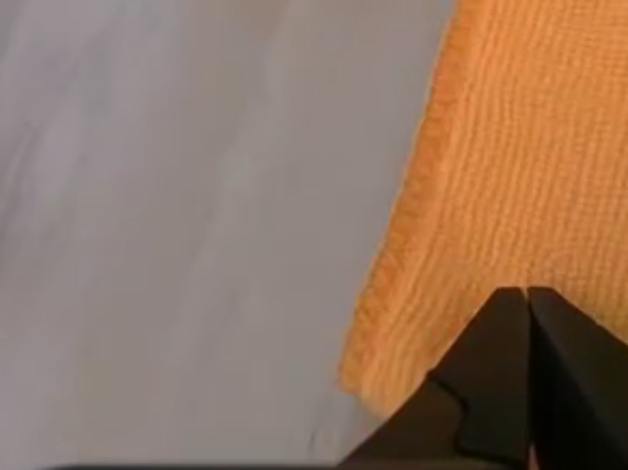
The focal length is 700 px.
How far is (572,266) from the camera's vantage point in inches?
4.06

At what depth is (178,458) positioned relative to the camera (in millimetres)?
140

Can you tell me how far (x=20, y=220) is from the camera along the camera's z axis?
18.4cm

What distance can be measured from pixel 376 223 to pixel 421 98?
24 millimetres

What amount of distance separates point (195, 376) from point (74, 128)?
0.073 meters

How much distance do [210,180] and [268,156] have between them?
15 millimetres

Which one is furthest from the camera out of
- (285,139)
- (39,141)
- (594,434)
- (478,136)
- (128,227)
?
(39,141)

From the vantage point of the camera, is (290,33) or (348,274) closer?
(348,274)

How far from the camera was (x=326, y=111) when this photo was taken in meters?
0.137

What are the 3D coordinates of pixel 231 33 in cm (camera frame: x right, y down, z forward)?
(-1.7, -4.4, 15.7)

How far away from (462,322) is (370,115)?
0.044m

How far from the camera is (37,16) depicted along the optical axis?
7.89 inches

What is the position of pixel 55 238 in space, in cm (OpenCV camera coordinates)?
(-5.7, 0.0, 17.5)

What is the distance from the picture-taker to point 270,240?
138 millimetres

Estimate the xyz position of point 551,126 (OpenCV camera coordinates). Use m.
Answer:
(0.039, -0.018, 0.110)

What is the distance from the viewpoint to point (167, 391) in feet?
0.477

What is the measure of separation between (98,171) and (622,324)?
0.122m

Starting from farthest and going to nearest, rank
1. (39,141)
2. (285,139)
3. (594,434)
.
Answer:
(39,141)
(285,139)
(594,434)

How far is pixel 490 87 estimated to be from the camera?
11.7 centimetres

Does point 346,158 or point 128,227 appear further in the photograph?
point 128,227

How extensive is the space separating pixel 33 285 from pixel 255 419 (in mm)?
71

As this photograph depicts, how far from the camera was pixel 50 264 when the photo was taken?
17.4 cm

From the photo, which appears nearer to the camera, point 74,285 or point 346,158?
point 346,158
